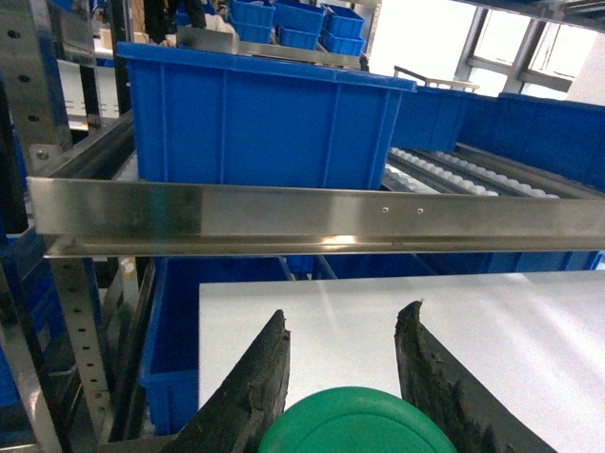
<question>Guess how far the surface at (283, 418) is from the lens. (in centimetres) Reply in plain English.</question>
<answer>Roughly 7.5 centimetres from the viewpoint.</answer>
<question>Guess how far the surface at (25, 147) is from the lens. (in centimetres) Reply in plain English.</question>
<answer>Roughly 50.2 centimetres from the viewpoint.</answer>
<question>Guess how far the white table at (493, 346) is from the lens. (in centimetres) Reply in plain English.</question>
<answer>Roughly 55.8 centimetres from the viewpoint.</answer>
